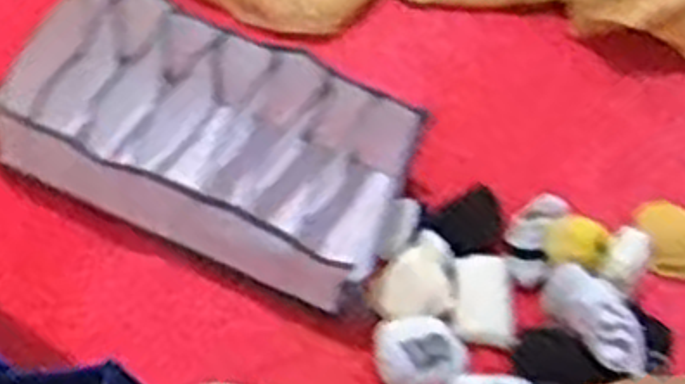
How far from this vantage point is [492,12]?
127.2 centimetres

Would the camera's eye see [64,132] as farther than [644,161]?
No

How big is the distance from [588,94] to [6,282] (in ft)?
1.99

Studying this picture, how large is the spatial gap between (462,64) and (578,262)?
258 mm

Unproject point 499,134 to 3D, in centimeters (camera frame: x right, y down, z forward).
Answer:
(15.7, -5.9, 122.5)

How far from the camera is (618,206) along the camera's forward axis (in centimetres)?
122.0

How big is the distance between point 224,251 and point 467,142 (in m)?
0.31

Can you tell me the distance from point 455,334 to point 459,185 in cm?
19.2

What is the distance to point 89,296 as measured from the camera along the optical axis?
1059 mm

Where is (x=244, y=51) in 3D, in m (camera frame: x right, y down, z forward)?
(-0.089, -0.128, 1.082)

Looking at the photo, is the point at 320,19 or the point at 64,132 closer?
the point at 64,132

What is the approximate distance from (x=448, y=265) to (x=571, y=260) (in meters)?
0.11

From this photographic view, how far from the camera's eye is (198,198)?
983 millimetres

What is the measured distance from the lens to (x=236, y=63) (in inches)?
43.18

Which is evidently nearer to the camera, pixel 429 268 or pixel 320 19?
pixel 429 268

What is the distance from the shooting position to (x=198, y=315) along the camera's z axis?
1.08m

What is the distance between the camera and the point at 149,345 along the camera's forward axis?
1054 mm

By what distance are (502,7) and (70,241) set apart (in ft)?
1.70

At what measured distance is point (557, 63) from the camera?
1.25 meters

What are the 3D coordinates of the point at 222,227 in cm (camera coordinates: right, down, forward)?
(-10.0, 2.9, 99.5)

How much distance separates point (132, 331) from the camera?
1.06 metres
